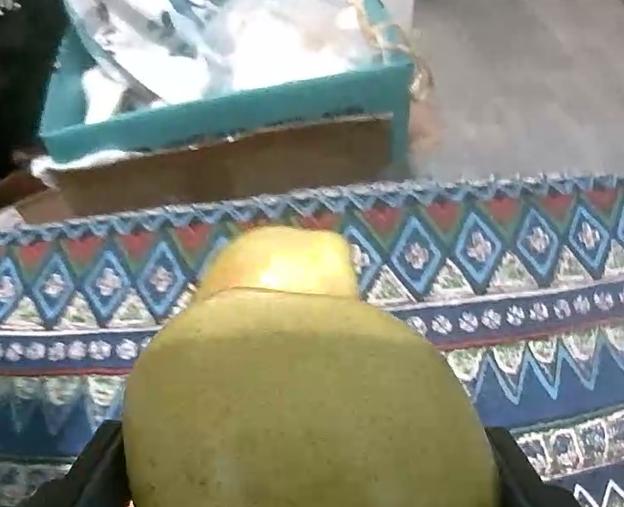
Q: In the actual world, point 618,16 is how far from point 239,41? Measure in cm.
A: 139.8
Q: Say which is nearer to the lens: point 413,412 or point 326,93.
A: point 413,412
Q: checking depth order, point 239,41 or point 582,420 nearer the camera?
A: point 582,420
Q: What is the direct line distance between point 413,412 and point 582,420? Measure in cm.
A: 20.1
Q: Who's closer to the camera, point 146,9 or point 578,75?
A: point 146,9
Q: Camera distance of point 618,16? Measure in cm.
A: 130.2
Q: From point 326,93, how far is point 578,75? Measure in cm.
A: 92.3
